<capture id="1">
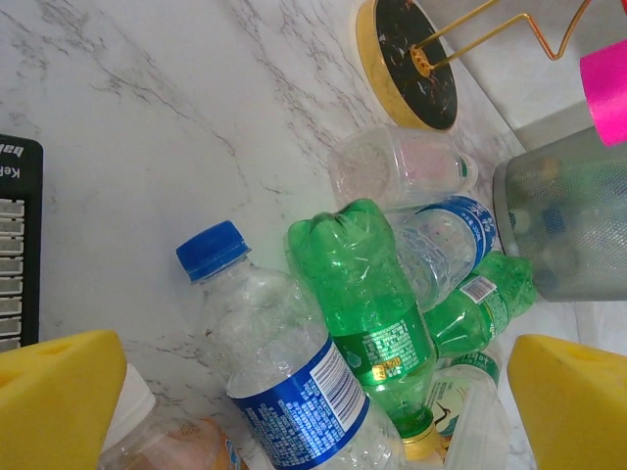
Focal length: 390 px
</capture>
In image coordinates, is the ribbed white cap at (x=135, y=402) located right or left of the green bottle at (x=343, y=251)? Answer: left
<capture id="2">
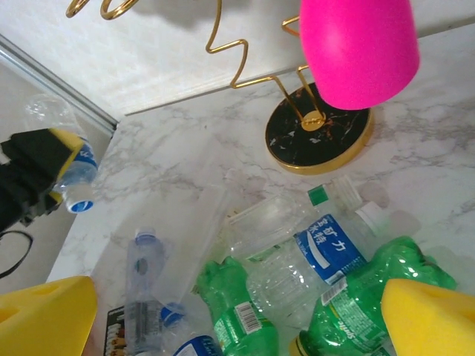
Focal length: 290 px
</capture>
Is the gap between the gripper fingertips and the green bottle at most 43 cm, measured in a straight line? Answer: yes
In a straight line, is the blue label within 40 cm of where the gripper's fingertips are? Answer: yes
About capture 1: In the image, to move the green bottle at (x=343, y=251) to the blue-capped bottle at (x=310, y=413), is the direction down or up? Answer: down
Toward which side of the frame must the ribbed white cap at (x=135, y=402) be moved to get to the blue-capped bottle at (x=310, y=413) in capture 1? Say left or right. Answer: right
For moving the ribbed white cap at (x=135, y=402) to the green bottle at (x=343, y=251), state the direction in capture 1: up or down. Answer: up
